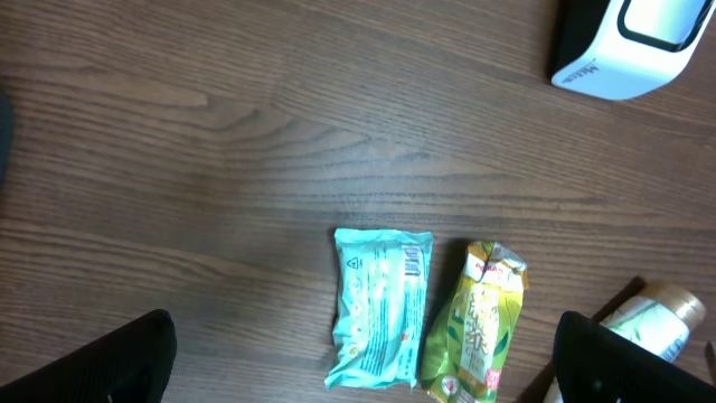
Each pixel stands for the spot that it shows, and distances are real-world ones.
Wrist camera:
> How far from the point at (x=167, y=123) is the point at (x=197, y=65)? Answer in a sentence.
My estimate is 0.051 m.
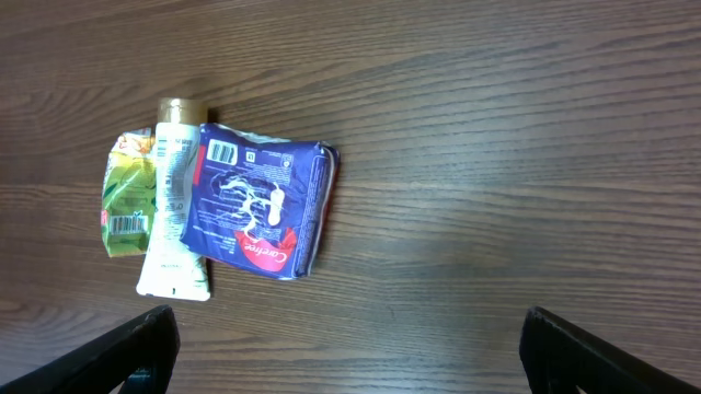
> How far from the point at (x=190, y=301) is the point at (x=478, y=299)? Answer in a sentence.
My estimate is 0.310 m.
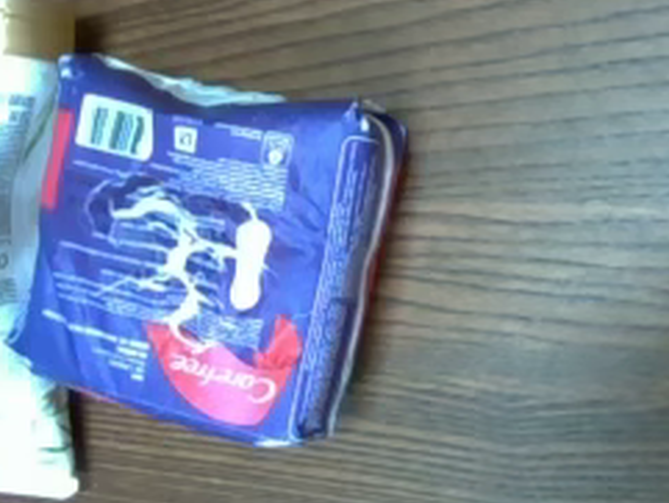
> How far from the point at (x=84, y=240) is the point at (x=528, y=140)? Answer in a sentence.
My estimate is 0.171 m.
